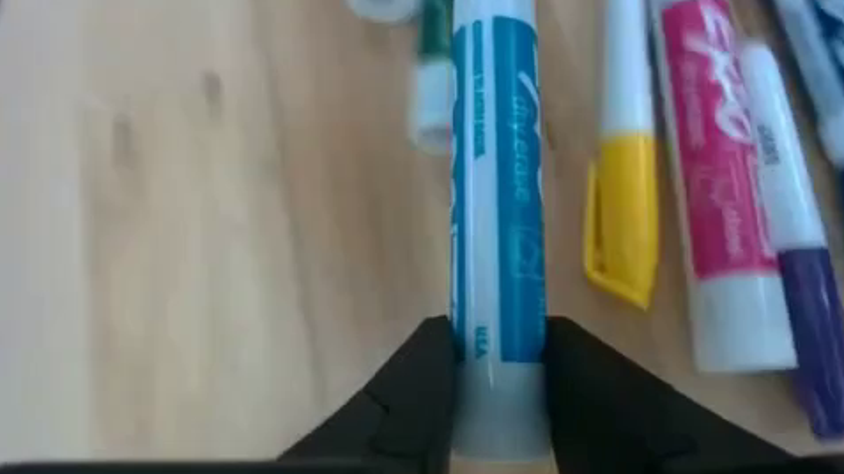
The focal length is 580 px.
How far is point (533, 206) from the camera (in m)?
0.103
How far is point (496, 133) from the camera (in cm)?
10.4
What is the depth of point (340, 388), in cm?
13.0
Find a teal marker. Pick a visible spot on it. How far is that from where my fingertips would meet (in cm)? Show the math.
Where the fingertips would meet: pixel (502, 347), depth ≈ 11.0 cm
Teal marker: pixel (499, 310), depth ≈ 9.7 cm
Forward = object depth − fingertip depth = 9.7 − 11.0 = -1.3 cm
Right of the fingertips ≈ -0.2 cm
Down from the fingertips ≈ -0.9 cm
Distance = √(forward² + right² + down²) = √((-1.3)² + (-0.2)² + (-0.9)²) = 1.6 cm
